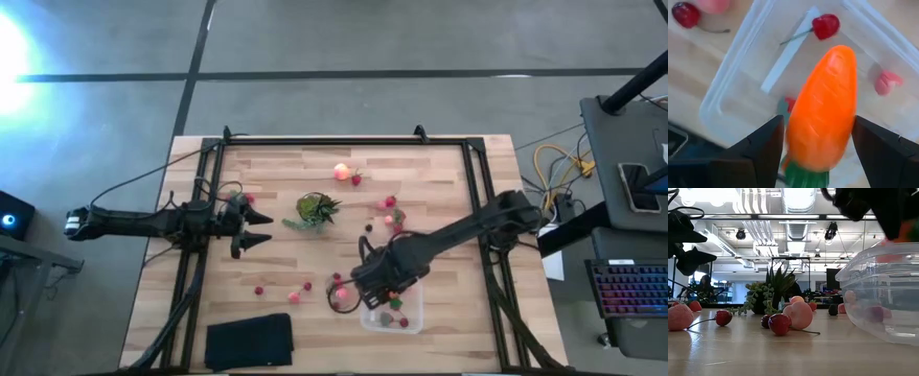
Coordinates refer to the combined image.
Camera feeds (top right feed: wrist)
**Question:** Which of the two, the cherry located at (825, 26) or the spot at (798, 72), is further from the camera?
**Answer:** the spot at (798, 72)

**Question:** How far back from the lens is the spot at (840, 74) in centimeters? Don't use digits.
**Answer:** ten centimetres

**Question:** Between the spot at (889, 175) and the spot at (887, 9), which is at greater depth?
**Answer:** the spot at (887, 9)

